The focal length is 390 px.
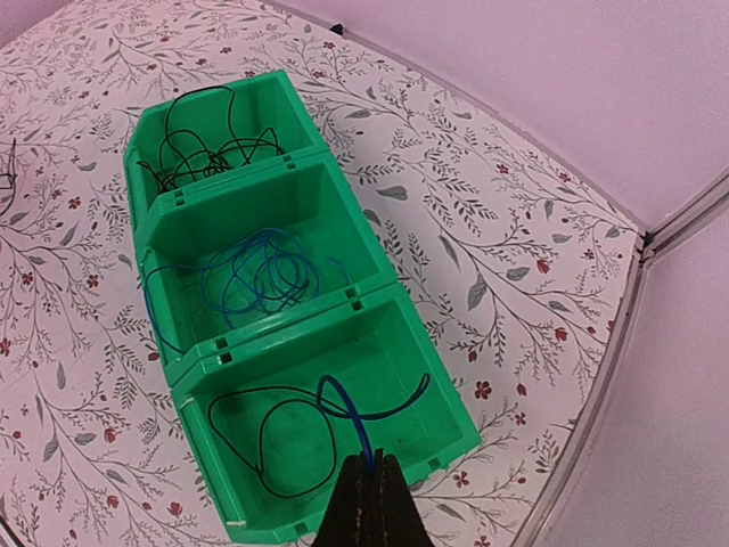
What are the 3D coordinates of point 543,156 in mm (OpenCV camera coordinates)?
(229, -147, 451)

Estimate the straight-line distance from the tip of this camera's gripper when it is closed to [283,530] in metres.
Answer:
0.142

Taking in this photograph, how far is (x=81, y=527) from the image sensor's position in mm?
212

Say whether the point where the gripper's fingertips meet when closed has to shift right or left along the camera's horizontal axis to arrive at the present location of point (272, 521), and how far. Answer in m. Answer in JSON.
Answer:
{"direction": "left", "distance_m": 0.062}

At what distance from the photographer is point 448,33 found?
0.443 metres

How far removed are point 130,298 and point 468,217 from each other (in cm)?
33.7

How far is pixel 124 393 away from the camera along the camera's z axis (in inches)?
10.59

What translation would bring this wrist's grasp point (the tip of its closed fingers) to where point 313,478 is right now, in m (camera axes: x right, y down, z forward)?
(-0.041, 0.106, 0.172)

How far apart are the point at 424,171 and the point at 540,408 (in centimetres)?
26.7

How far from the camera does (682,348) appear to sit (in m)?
0.299

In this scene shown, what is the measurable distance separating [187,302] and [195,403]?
10.2 centimetres

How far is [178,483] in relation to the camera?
0.248 metres

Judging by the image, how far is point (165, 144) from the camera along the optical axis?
0.329m

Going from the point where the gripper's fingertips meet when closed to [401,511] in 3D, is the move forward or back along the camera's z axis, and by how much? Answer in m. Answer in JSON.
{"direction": "back", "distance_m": 0.027}

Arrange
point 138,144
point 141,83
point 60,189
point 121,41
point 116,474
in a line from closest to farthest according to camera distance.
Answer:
1. point 116,474
2. point 138,144
3. point 60,189
4. point 141,83
5. point 121,41

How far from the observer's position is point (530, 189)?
0.420 metres

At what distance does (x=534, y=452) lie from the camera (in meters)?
0.295

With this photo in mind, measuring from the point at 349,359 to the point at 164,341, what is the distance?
0.145 m

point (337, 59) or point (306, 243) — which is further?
point (337, 59)

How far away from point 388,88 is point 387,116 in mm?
56

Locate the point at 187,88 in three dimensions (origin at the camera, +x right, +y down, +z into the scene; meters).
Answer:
(-0.227, -0.231, 0.421)

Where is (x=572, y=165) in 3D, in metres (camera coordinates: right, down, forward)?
(0.277, -0.140, 0.459)

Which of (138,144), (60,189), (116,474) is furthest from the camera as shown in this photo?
(60,189)

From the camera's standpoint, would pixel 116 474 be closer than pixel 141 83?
Yes

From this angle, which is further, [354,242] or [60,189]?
[60,189]

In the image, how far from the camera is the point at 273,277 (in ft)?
1.075

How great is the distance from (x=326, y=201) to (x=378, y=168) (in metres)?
0.106
